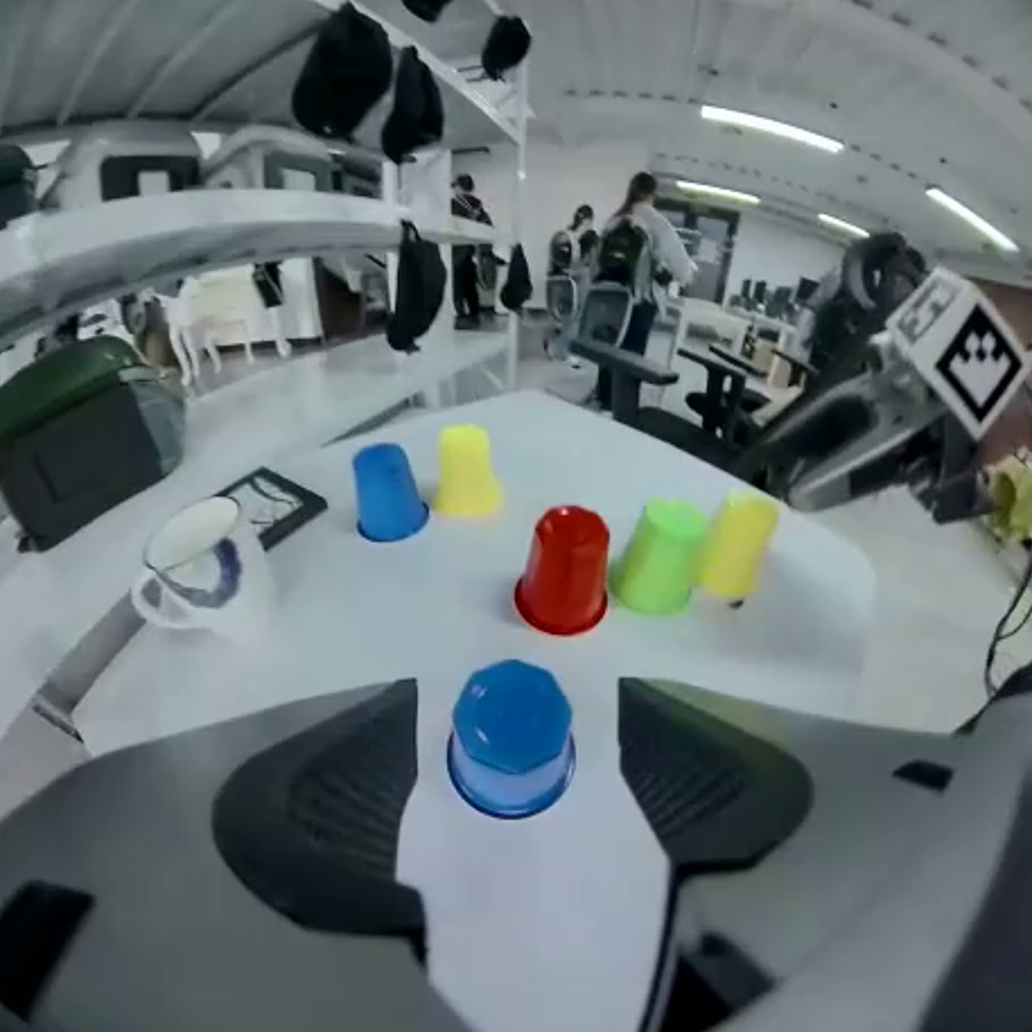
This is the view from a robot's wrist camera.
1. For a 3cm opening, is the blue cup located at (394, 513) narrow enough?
No
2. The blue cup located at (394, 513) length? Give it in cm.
9.0cm
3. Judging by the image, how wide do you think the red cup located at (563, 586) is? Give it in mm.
53mm
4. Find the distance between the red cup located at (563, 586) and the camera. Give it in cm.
22.1cm
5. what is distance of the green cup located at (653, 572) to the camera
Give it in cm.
23.7cm
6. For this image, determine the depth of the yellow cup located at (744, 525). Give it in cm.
24.1cm
